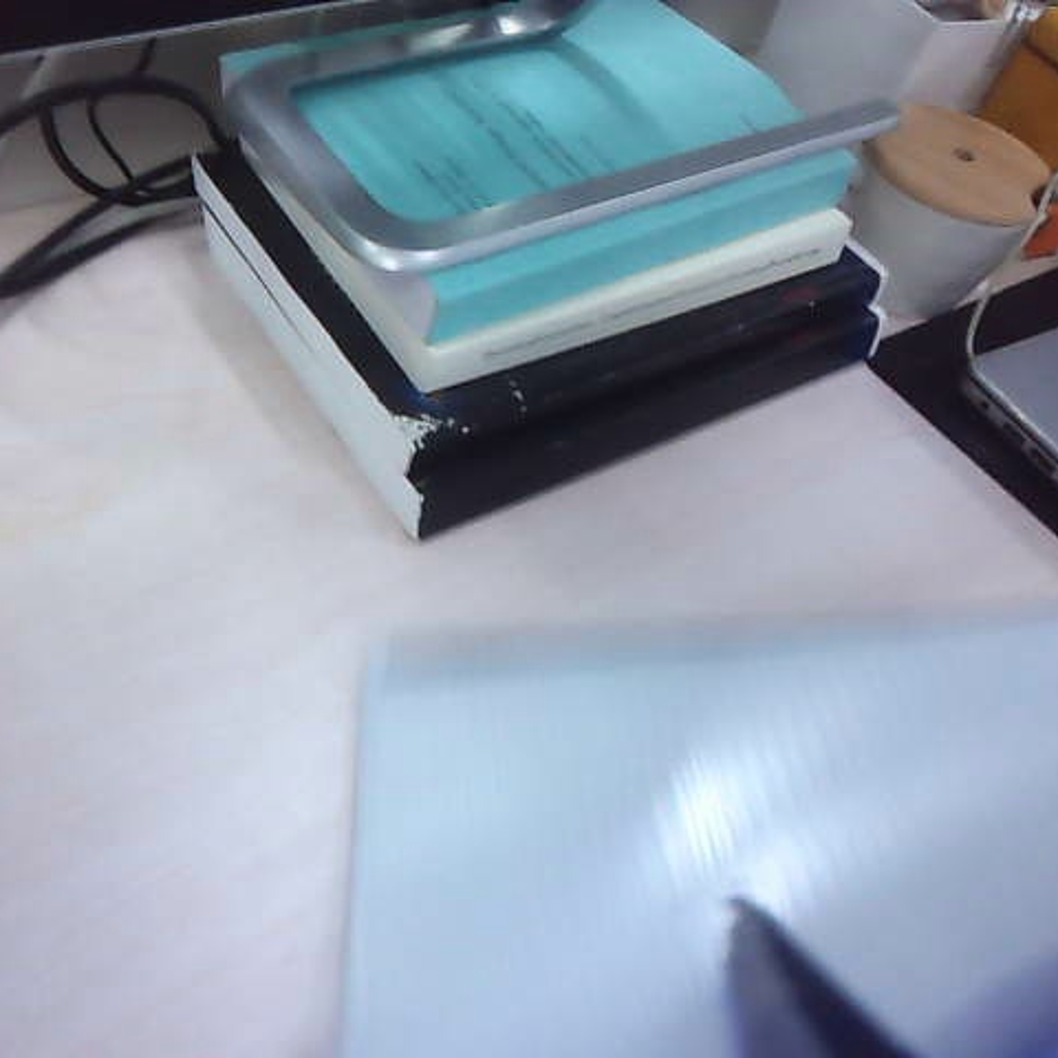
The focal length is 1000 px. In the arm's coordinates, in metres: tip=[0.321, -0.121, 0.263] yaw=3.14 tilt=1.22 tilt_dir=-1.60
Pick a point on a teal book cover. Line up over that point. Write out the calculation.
Teal book cover: pixel (547, 137)
Where the gripper would land: below the picture
Error right in the picture ~ 0.071 m
Error up in the picture ~ 0.400 m
Picture right, in the arm's axes = (cos(yaw), sin(yaw)) = (cos(3.14), sin(3.14)) = (-1.000, 0.002)
Picture up, in the arm's axes = (-sin(yaw), cos(yaw)) = (-0.002, -1.000)
Move = error right * picture right + error up * picture up = 0.071 * (-1.000, 0.002) + 0.400 * (-0.002, -1.000) = (-0.072, -0.400) m
Goal = tip + move = (0.321, -0.121) + (-0.072, -0.400) = (0.249, -0.521) m
Length of the move = sqrt((-0.072)**2 + (-0.400)**2) = 0.406 m
Already lined up (within 0.02 m)? 0.406 >= 0.02, so no
